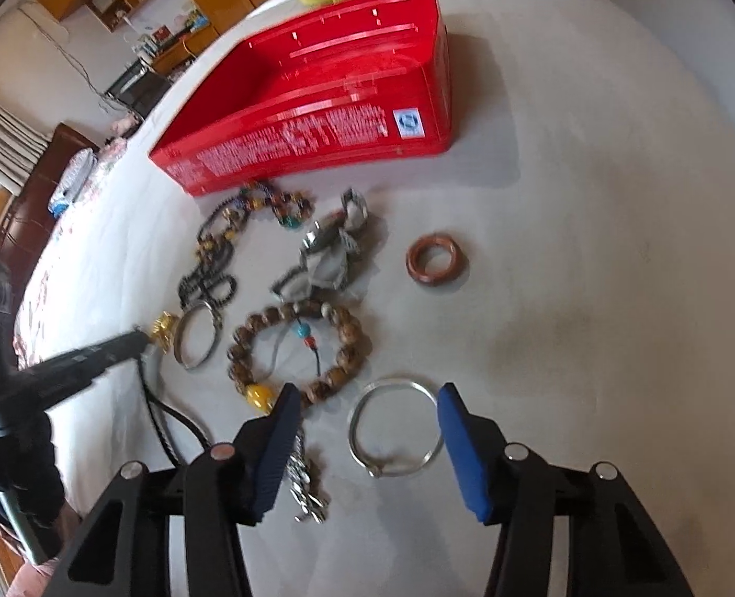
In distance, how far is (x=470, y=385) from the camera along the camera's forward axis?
0.139 meters

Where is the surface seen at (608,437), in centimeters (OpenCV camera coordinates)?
(11.2, 6.3, 10.7)

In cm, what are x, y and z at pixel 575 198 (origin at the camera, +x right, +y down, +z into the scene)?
(12.1, -6.0, 15.3)

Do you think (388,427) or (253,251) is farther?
(253,251)

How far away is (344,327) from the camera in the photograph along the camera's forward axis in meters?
0.160

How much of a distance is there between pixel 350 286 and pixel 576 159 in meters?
0.169

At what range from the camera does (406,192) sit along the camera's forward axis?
0.623ft

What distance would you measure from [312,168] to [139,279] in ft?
0.662

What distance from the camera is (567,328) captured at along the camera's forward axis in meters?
0.132

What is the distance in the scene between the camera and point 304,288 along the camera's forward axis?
16.9 centimetres

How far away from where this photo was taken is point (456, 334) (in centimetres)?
15.0

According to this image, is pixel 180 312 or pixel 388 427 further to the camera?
pixel 180 312

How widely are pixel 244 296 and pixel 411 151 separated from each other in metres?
0.145

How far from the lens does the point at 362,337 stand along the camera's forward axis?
0.164 metres

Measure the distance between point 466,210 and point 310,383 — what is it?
5.07 inches

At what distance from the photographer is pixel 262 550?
133mm

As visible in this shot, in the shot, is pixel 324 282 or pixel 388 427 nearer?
pixel 388 427
